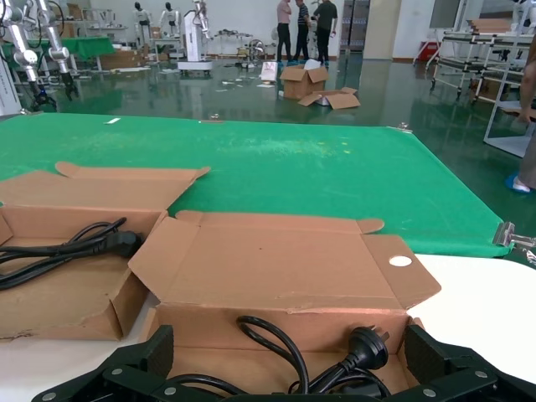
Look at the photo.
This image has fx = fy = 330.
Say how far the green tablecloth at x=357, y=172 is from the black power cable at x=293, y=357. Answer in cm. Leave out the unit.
45.6

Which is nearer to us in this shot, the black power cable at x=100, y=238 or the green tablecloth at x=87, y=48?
black power cable

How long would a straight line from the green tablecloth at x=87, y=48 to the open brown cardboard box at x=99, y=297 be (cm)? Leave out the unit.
652.0

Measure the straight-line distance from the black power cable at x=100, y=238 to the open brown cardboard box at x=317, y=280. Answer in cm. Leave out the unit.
28.0

